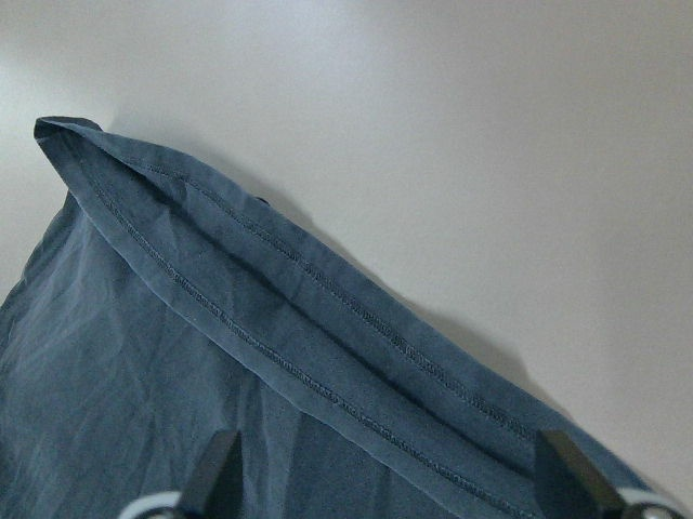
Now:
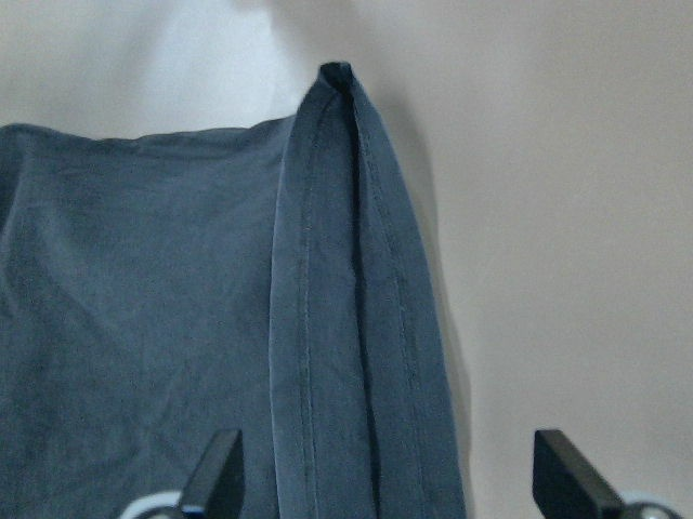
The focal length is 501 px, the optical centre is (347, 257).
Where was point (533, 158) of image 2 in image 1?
out of view
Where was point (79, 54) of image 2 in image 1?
out of view
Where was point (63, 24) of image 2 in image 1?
out of view
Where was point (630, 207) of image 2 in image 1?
out of view
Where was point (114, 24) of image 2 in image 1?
out of view
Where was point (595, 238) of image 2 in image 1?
out of view
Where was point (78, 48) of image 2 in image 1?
out of view
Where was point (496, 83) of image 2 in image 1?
out of view
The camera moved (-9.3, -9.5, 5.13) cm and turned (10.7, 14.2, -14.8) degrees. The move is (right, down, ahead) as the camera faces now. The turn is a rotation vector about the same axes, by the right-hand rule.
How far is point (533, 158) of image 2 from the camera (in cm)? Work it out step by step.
In image 1: out of view, so can't triangulate
Depth by eye ≈ 33.4 cm
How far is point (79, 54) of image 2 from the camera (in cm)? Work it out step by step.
In image 1: out of view, so can't triangulate
Depth by eye ≈ 47.5 cm
